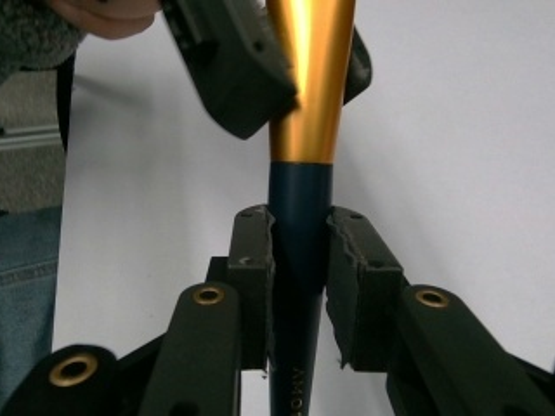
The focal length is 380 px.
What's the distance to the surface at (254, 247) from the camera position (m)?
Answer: Roughly 0.077 metres from the viewpoint.
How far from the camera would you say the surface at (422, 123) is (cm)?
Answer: Around 27.3 centimetres.
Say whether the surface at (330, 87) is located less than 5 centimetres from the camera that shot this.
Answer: No.
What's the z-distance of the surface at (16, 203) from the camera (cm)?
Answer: The surface at (16, 203) sits about 61.5 centimetres away.
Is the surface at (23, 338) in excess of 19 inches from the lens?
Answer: No.
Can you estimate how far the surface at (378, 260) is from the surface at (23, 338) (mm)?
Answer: It's about 243 millimetres.
